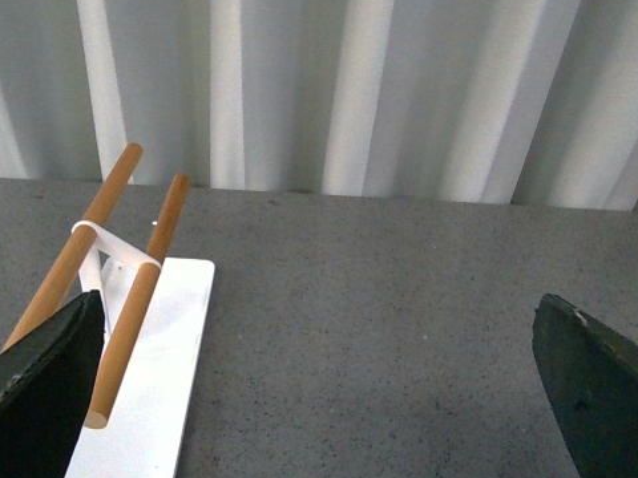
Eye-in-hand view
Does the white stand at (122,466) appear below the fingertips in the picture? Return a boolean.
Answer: true
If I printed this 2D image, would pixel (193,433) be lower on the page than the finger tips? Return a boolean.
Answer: true
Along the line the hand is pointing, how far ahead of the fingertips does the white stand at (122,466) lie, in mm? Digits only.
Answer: 145
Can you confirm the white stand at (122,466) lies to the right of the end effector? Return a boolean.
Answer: false
